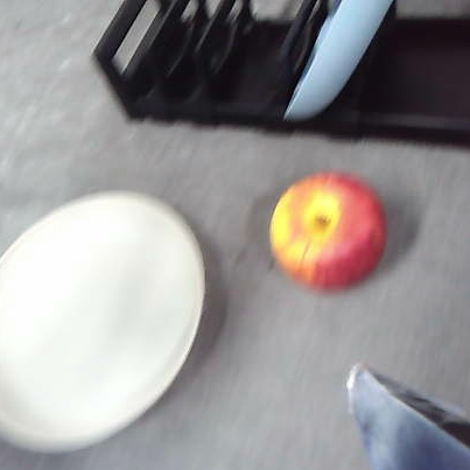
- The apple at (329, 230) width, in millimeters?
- Just about 69 mm.
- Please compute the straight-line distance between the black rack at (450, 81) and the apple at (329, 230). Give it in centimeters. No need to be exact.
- It's about 19 cm.
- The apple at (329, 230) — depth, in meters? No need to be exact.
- The apple at (329, 230) sits about 0.32 m away.
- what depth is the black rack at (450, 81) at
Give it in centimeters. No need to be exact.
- About 40 cm.
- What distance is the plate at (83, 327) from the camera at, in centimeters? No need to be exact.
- It's roughly 42 cm from the lens.
